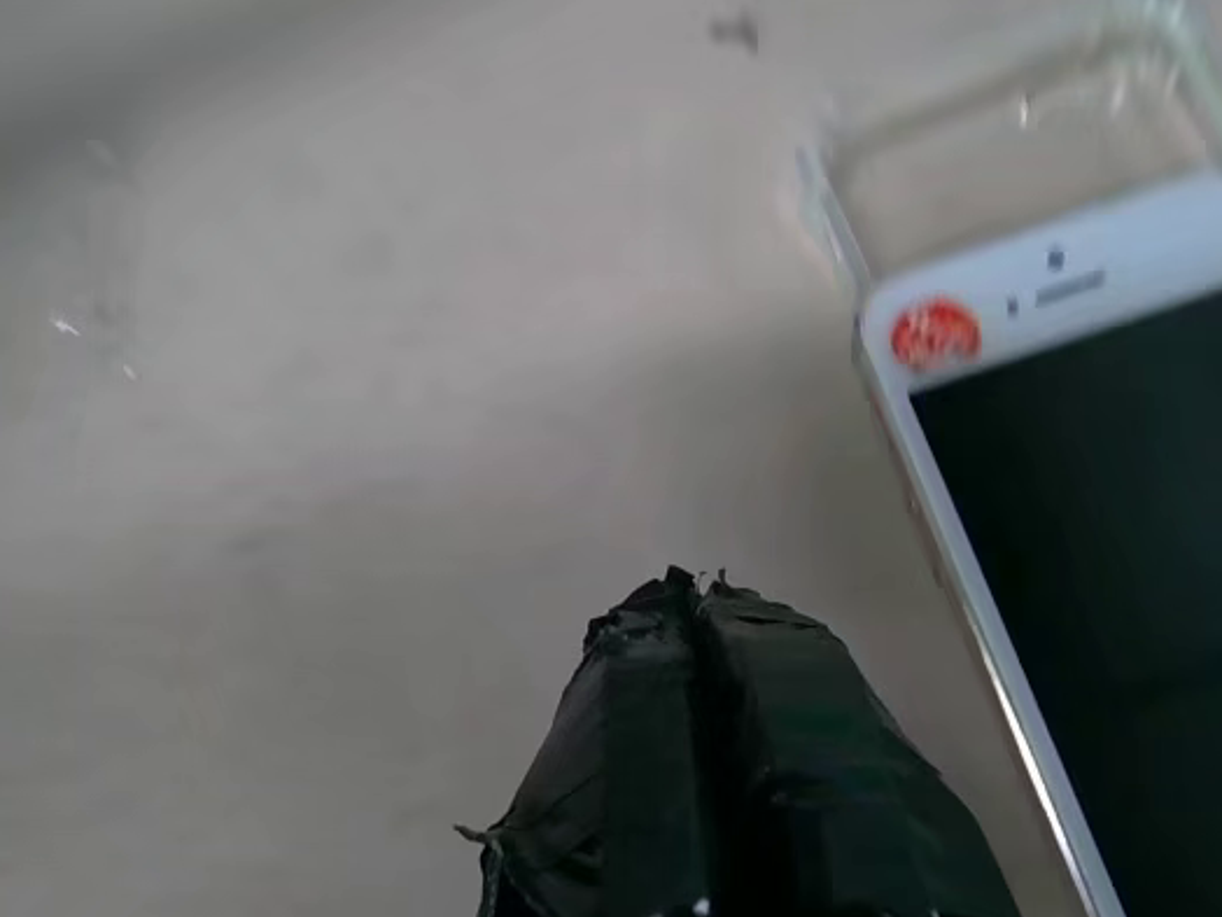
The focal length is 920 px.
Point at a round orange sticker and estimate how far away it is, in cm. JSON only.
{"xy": [938, 334], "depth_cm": 12.8}
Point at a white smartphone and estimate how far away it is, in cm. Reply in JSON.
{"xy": [1113, 388], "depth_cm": 12.4}
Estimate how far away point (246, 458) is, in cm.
14.6
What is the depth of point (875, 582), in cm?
12.7
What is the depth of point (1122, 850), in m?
0.11
